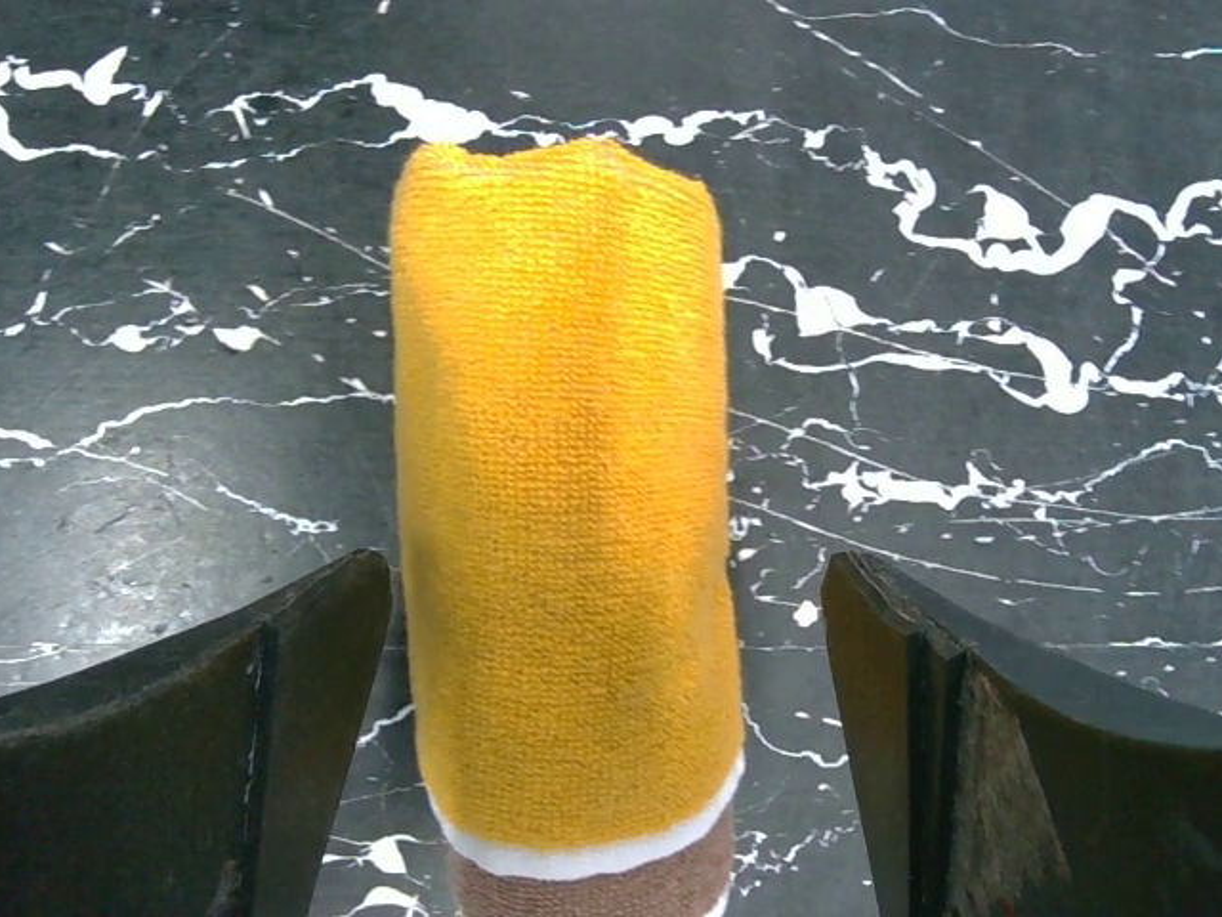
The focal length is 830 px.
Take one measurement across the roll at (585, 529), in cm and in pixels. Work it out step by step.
Physical size ≈ 5.6 cm
Opposite edges: (399, 538), (727, 523)
Apparent size = √((727 − 399)² + (538 − 523)²) = 328 px
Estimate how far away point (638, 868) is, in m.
0.143
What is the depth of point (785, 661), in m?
0.216
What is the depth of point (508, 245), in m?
0.121
